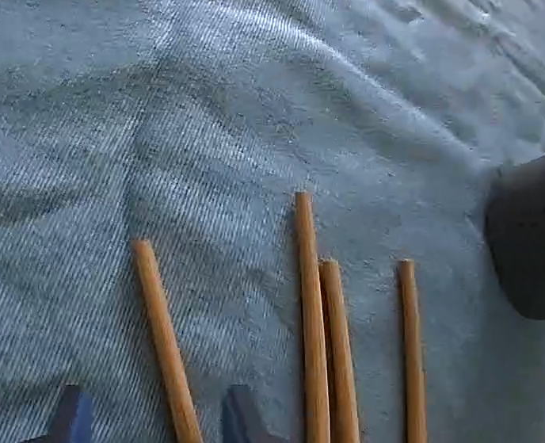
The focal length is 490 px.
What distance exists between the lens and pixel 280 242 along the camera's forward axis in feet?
0.515

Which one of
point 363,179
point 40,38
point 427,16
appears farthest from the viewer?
point 427,16

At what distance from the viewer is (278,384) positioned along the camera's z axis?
0.143 metres

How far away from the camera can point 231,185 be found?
15.4 cm

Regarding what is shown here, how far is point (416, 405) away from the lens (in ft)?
0.534

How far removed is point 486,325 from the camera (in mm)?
197

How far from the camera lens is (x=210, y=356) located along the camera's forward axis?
13.5 centimetres

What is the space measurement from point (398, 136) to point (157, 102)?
0.332 ft

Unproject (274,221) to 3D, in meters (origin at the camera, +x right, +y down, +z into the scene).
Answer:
(0.001, 0.000, 0.158)

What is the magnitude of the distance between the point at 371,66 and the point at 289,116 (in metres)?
0.059

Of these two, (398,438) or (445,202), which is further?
(445,202)

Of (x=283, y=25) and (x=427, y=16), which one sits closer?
(x=283, y=25)

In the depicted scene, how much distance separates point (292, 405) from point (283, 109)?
0.333ft

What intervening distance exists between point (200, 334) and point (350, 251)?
0.063m

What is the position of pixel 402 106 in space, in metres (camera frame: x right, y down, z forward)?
(0.058, -0.050, 0.206)

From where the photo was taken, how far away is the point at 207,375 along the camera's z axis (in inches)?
5.24

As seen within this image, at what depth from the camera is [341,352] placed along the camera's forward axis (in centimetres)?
15.3

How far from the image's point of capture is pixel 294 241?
0.160 m

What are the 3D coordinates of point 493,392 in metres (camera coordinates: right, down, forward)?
(0.101, 0.070, 0.190)

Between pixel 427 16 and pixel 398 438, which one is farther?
pixel 427 16

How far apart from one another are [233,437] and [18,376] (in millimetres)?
59

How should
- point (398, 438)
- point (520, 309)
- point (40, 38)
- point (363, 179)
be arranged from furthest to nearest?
point (520, 309), point (363, 179), point (398, 438), point (40, 38)

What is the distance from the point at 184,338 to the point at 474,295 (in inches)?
5.12
